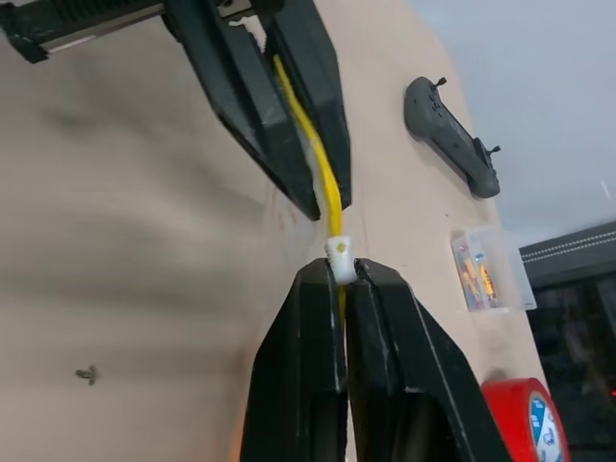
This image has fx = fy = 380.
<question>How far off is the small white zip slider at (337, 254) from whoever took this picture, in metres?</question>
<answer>0.088 metres</answer>
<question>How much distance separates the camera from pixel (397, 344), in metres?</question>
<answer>0.063 metres</answer>
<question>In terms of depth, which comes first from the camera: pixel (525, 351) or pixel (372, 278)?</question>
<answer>pixel (372, 278)</answer>
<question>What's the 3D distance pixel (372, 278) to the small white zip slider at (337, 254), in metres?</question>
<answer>0.013 metres</answer>
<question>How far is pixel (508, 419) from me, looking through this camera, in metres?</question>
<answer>0.355 metres</answer>
